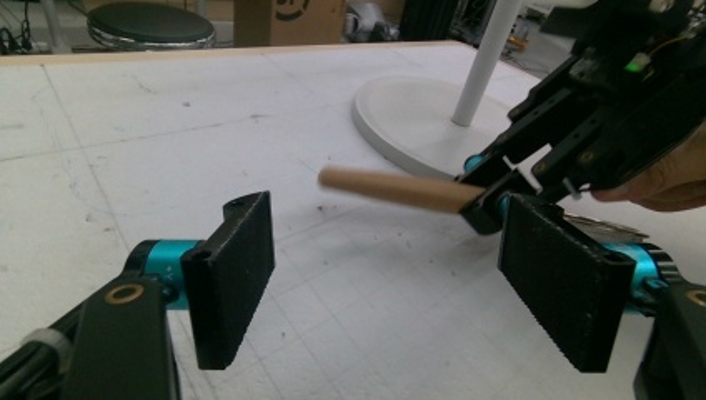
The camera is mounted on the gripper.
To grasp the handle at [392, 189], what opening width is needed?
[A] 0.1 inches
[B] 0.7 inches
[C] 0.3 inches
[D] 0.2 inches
[B]
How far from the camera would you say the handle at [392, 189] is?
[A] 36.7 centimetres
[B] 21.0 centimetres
[B]
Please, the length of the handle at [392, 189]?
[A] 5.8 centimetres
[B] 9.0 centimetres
[B]
